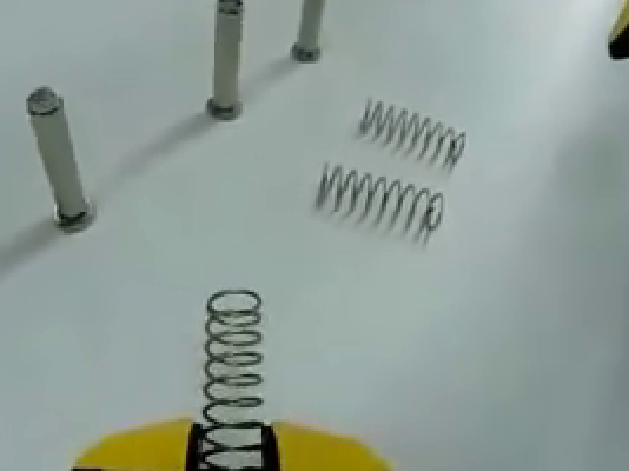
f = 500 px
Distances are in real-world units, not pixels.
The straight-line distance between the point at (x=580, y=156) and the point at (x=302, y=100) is 169 millimetres.
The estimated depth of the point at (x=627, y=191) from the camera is 254 millimetres.
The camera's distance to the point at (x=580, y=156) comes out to 265 millimetres.
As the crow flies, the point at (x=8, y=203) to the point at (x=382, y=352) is 158 millimetres.
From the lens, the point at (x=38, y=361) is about 141 millimetres away.
